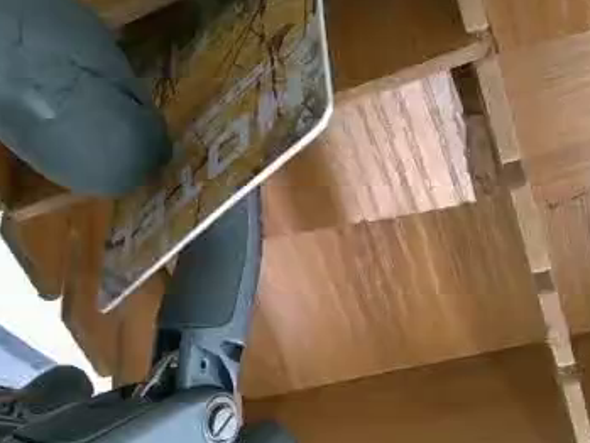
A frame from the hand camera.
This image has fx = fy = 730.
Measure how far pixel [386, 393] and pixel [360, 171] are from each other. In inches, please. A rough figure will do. 4 inches
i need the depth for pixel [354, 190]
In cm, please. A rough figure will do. 19 centimeters
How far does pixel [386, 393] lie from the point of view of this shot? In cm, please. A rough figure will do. 25 centimeters
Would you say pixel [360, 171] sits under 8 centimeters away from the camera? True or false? false
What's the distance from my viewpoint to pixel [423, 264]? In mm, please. 229 millimeters
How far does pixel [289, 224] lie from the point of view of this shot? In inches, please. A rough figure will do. 8 inches
